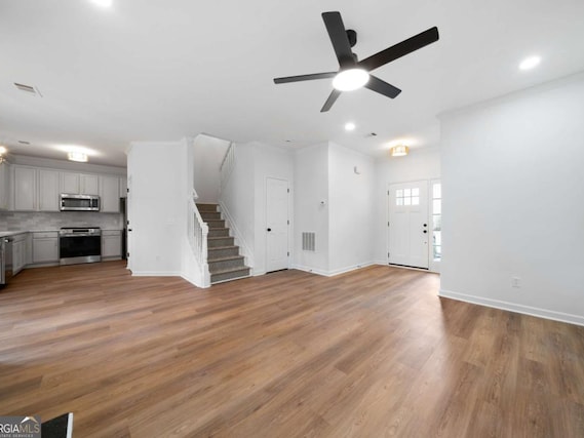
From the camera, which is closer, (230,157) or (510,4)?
(510,4)

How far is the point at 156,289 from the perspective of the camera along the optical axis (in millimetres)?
4187

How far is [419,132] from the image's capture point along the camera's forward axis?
4.38 m

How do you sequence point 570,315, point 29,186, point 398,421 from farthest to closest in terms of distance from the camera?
point 29,186 > point 570,315 > point 398,421

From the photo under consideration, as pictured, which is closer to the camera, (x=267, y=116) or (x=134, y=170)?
(x=267, y=116)

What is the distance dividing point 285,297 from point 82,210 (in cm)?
667

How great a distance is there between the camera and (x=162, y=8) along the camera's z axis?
1889 millimetres

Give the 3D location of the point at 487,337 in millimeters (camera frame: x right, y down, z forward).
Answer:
(2023, 1229, 2302)

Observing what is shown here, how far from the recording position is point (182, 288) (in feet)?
13.9

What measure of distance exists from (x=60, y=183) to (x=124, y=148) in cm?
249

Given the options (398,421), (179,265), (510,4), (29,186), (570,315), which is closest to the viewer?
(398,421)

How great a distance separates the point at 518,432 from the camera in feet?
4.20

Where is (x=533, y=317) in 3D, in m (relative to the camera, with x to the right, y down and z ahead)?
(3.00, 1.22, 2.74)

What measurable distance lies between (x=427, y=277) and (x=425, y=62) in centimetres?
395

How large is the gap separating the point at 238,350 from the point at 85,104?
400cm

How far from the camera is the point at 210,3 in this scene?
6.03 feet

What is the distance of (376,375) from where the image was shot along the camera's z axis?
71.3 inches

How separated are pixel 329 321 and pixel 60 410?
229cm

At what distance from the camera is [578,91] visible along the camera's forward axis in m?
2.51

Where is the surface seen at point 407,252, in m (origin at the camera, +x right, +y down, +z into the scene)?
(2.89, 0.84, 5.62)

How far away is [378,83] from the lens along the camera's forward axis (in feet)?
6.91

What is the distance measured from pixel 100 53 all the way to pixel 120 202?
19.5 ft

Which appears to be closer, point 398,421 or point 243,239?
point 398,421
